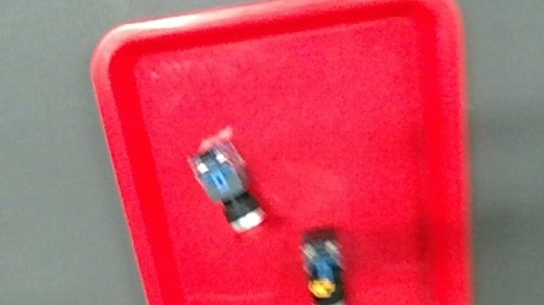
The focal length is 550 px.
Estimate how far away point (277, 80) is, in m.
0.41
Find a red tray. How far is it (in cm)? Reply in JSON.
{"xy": [335, 86], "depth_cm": 41.4}
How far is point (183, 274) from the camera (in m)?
0.48
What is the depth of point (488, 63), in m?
0.40
